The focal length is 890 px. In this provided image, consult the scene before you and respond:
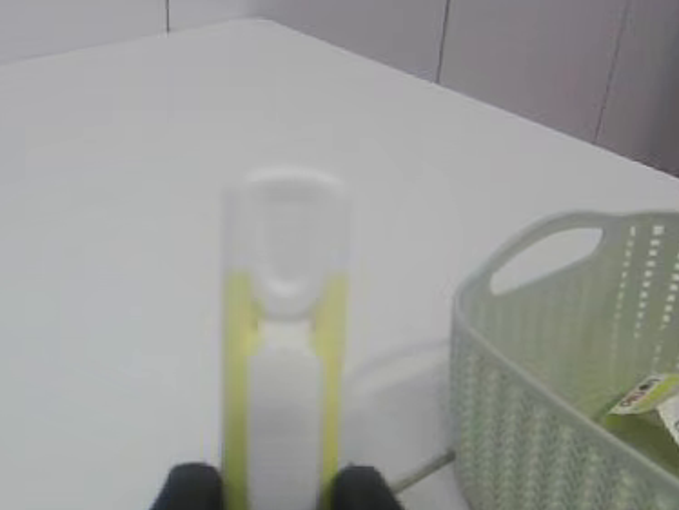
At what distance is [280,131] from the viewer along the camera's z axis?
69.9 cm

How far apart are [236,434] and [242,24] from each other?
0.885m

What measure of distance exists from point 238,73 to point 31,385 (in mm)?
458

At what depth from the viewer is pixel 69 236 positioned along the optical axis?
0.542m

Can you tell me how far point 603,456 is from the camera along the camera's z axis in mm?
271

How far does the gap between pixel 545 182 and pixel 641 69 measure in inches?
38.61

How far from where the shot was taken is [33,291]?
48.6 cm

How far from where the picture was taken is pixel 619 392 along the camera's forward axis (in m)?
0.422

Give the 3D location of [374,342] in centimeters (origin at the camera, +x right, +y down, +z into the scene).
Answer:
(1.8, 4.5, 46.4)

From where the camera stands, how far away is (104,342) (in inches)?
17.69

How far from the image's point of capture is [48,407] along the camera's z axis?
1.325 ft

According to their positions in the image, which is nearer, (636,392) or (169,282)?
(636,392)

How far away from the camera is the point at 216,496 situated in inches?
4.16

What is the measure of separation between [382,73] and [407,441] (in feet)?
1.610

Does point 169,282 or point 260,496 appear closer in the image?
point 260,496

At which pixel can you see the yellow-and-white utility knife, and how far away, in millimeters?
(282, 436), 102 millimeters

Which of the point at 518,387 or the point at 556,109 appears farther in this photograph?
the point at 556,109

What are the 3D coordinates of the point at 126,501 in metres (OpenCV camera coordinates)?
(-0.087, 0.101, 0.357)
